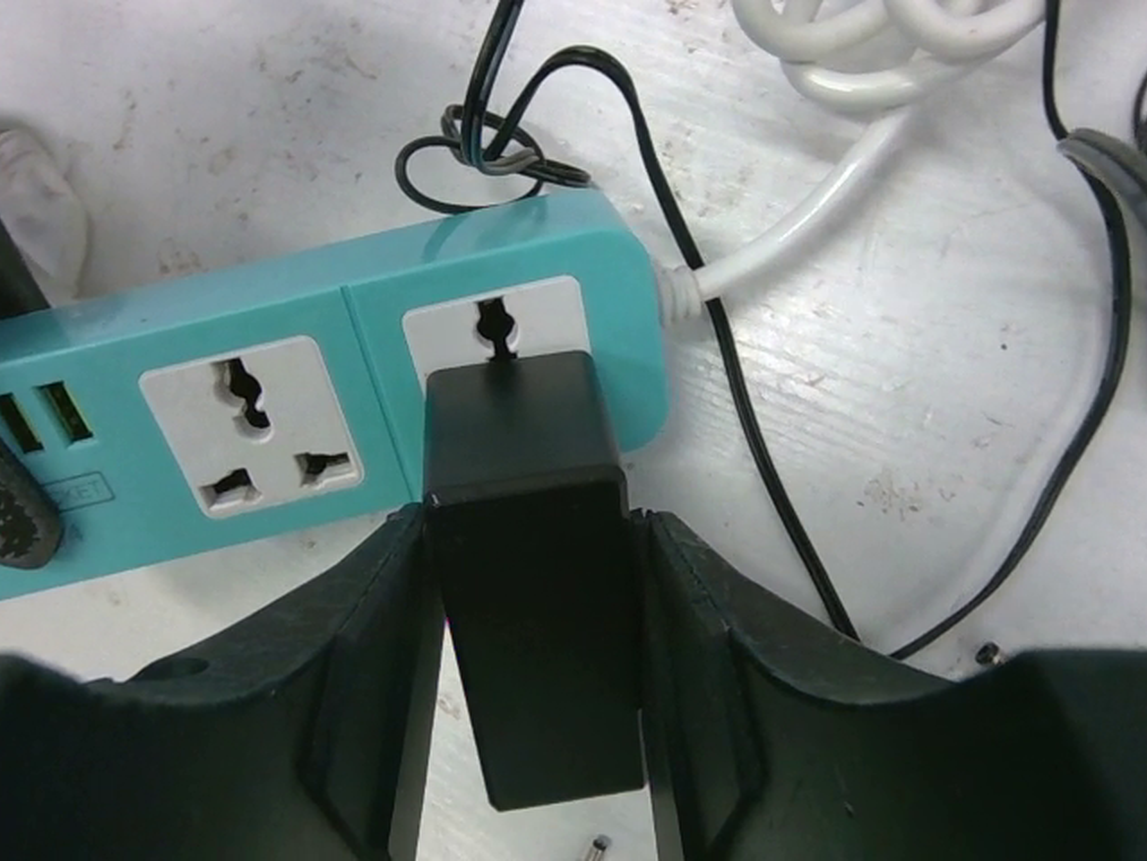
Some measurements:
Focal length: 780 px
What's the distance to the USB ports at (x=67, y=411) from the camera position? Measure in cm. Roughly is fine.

It's 14 cm away.

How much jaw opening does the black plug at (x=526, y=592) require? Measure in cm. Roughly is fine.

About 3 cm across.

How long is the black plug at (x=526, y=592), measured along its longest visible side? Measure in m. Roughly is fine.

About 0.09 m, I think.

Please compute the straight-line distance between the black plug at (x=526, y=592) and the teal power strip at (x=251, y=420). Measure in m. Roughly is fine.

They're about 0.07 m apart.

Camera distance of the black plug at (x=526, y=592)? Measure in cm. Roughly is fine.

12 cm from the camera.

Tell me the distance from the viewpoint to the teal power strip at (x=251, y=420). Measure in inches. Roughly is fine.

The teal power strip at (x=251, y=420) sits about 6 in away.

